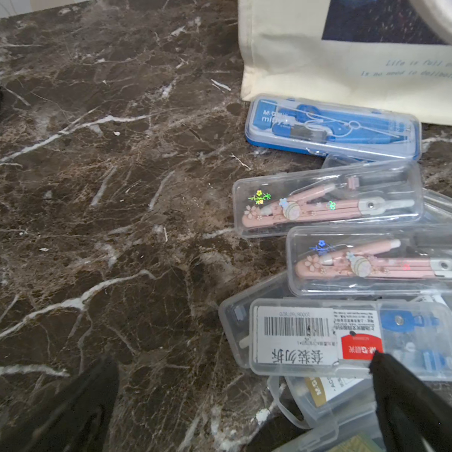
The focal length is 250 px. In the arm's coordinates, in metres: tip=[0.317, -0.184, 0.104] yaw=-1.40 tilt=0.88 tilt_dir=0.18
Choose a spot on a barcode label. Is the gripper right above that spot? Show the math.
Barcode label: at (305, 327)
Where the gripper would land: (245, 360)
Gap right in the picture ≈ 0.036 m
Gap up in the picture ≈ 0.016 m
Picture right, in the arm's axes = (cos(yaw), sin(yaw)) = (cos(-1.40), sin(-1.40)) = (0.170, -0.985)
Picture up, in the arm's axes = (-sin(yaw), cos(yaw)) = (0.985, 0.170)
Move = gap right × picture right + gap up × picture up = 0.036 × (0.170, -0.985) + 0.016 × (0.985, 0.170) = (0.022, -0.033) m
Goal = tip + move = (0.317, -0.184) + (0.022, -0.033) = (0.339, -0.217) m
Length of the move = √(0.022² + (-0.033)²) = 0.040 m
Lined up (within 0.02 m)? 0.040 ≥ 0.02, so no
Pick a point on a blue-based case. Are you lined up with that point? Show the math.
Blue-based case: at (290, 124)
Where the gripper would land: (245, 360)
Gap right in the picture ≈ 0.043 m
Gap up in the picture ≈ 0.182 m
Picture right, in the arm's axes = (cos(yaw), sin(yaw)) = (cos(-1.40), sin(-1.40)) = (0.170, -0.985)
Picture up, in the arm's axes = (-sin(yaw), cos(yaw)) = (0.985, 0.170)
Move = gap right × picture right + gap up × picture up = 0.043 × (0.170, -0.985) + 0.182 × (0.985, 0.170) = (0.187, -0.011) m
Goal = tip + move = (0.317, -0.184) + (0.187, -0.011) = (0.504, -0.195) m
Length of the move = √(0.187² + (-0.011)²) = 0.187 m
Lined up (within 0.02 m)? 0.187 ≥ 0.02, so no
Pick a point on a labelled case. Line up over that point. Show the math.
Labelled case: at (371, 192)
Where the gripper would land: (245, 360)
Gap right in the picture ≈ 0.093 m
Gap up in the picture ≈ 0.104 m
Picture right, in the arm's axes = (cos(yaw), sin(yaw)) = (cos(-1.40), sin(-1.40)) = (0.170, -0.985)
Picture up, in the arm's axes = (-sin(yaw), cos(yaw)) = (0.985, 0.170)
Move = gap right × picture right + gap up × picture up = 0.093 × (0.170, -0.985) + 0.104 × (0.985, 0.170) = (0.118, -0.074) m
Goal = tip + move = (0.317, -0.184) + (0.118, -0.074) = (0.435, -0.258) m
Length of the move = √(0.118² + (-0.074)²) = 0.139 m
Lined up to begin with (within 0.02 m)? 0.139 ≥ 0.02, so no
